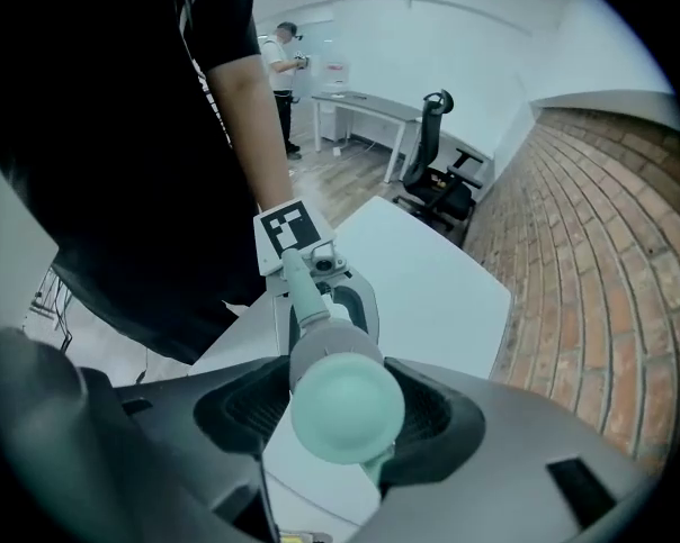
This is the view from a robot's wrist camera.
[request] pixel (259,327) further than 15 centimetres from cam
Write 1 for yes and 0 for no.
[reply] 1
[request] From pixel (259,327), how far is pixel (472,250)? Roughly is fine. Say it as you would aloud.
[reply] one hundred thirty-eight centimetres
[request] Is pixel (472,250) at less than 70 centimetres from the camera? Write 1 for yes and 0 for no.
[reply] 0
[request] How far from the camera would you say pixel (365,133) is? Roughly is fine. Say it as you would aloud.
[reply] two hundred fifteen centimetres
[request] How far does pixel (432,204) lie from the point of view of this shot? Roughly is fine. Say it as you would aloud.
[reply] one hundred ten centimetres
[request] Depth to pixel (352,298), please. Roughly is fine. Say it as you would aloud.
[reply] twenty-one centimetres
